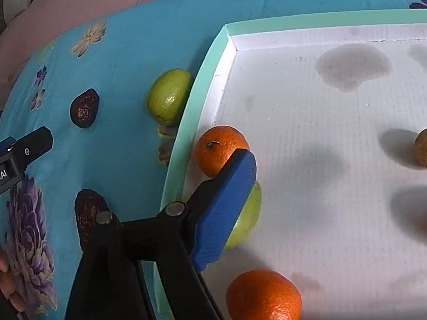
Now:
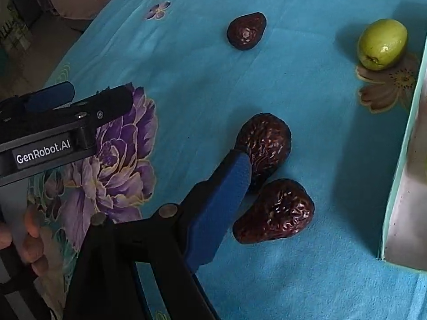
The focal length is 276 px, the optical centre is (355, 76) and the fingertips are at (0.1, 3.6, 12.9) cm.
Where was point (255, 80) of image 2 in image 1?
[92, 156]
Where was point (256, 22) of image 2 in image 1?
[87, 99]
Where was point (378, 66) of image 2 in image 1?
[166, 122]
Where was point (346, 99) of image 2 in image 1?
[148, 160]
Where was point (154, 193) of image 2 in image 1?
[55, 266]
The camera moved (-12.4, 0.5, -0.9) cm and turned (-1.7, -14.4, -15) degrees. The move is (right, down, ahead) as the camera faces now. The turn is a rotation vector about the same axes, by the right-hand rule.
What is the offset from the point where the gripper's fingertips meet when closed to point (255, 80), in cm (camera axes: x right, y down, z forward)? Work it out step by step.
Same point in image 1: (92, 156)
Lens distortion: too large to triangulate
Estimated depth ≈ 23.2 cm
Right of the camera ≈ -8.8 cm
Down from the camera ≈ 0.3 cm
From the fingertips = (right, down, depth) − fingertips = (-8.8, 0.3, 23.2) − (0.1, 3.6, 12.9) = (-8.9, -3.3, 10.3) cm
Between the fingers? no
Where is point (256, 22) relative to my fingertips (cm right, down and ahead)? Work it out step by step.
Same point in image 1: (87, 99)
Lens distortion: too large to triangulate
Estimated depth ≈ 25.5 cm
Right of the camera ≈ -9.7 cm
Down from the camera ≈ -5.4 cm
From the fingertips = (right, down, depth) − fingertips = (-9.7, -5.4, 25.5) − (0.1, 3.6, 12.9) = (-9.8, -9.0, 12.6) cm
Between the fingers? no
